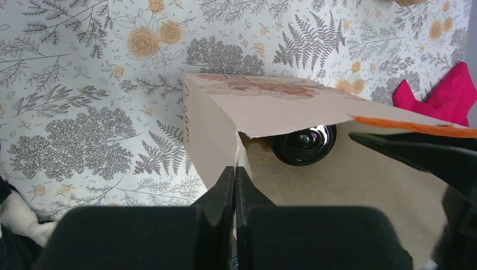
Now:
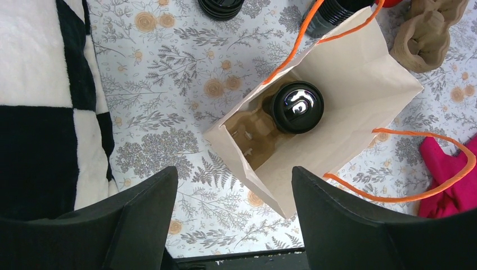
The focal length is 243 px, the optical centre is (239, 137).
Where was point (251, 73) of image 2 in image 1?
[196, 17]
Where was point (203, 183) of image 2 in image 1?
[150, 172]
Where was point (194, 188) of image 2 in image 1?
[138, 180]
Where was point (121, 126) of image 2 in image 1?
[4, 115]
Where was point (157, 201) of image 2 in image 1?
on the gripper
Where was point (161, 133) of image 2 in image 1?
[75, 117]
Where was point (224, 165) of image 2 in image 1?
[174, 146]
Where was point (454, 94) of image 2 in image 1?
[433, 30]
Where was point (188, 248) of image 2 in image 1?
hidden
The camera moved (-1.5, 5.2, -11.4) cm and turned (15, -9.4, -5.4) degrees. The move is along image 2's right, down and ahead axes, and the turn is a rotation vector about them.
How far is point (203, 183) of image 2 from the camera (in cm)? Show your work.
Same point in image 1: (150, 172)
Lens distortion: small
With the camera's turn undone = (150, 172) rotated by (-15, 9.4, 5.4) degrees = (183, 231)
Disparity in y = 231 - 183 = 48 px
Pixels from centre = 231 - 137 = 94 px
Depth = (focal length * move down - pixels from centre * move ahead) / disparity = (243 * 5.2 - 94 * (-11.4)) / 48 = (1263.6 - (-1071.6)) / 48 = 2335.2 / 48 = 48.6 cm
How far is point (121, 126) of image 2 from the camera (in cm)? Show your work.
Same point in image 1: (4, 115)
Lens distortion: small
With the camera's turn undone = (4, 115) rotated by (-15, 9.4, 5.4) degrees = (71, 160)
Disparity in x = 71 - 121 = -50 px
Pixels from centre = 71 - 239 = -168 px
Depth = (focal length * move right - pixels from centre * move ahead) / disparity = (243 * (-1.5) - (-168) * (-11.4)) / (-50) = (-364.5 - 1915.2) / (-50) = -2279.7 / (-50) = 45.6 cm
